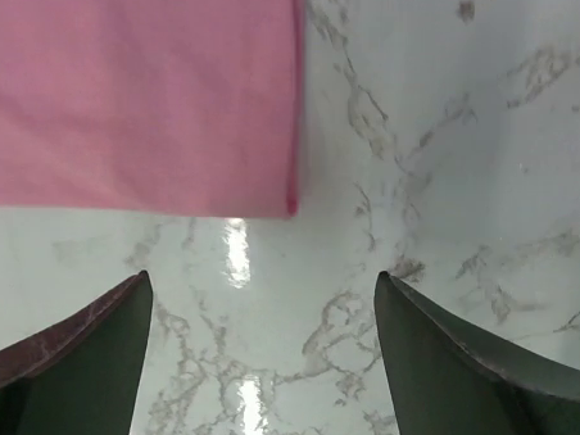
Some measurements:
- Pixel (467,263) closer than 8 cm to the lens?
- no
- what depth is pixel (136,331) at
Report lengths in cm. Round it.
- approx. 13 cm
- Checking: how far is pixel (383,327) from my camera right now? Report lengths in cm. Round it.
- approx. 14 cm
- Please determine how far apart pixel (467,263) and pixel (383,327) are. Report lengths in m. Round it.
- approx. 0.04 m
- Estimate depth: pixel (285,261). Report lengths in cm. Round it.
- approx. 18 cm
